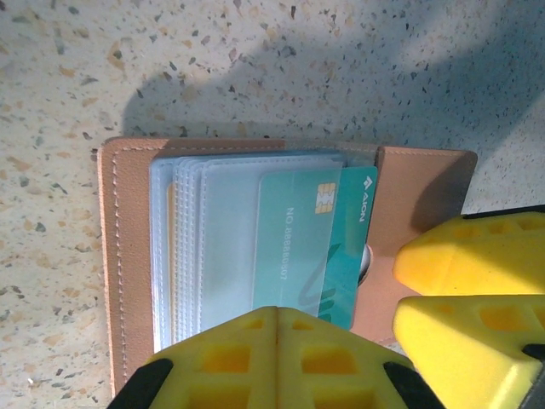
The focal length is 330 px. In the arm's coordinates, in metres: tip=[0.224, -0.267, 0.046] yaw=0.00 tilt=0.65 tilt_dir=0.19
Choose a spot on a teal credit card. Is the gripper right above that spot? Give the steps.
Teal credit card: at (294, 239)
Where the gripper would land: (238, 290)
Error right in the image ≈ 0.022 m
Error up in the image ≈ 0.013 m
Image right, in the arm's axes = (cos(yaw), sin(yaw)) = (cos(0.00), sin(0.00)) = (1.000, 0.000)
Image up, in the arm's axes = (-sin(yaw), cos(yaw)) = (0.000, 1.000)
Move = error right × image right + error up × image up = 0.022 × (1.000, 0.000) + 0.013 × (0.000, 1.000) = (0.022, 0.013) m
New position = tip + move = (0.224, -0.267) + (0.022, 0.013) = (0.246, -0.254) m
Length of the move = √(0.022² + 0.013²) = 0.026 m
Lined up (within 0.02 m)? 0.026 ≥ 0.02, so no
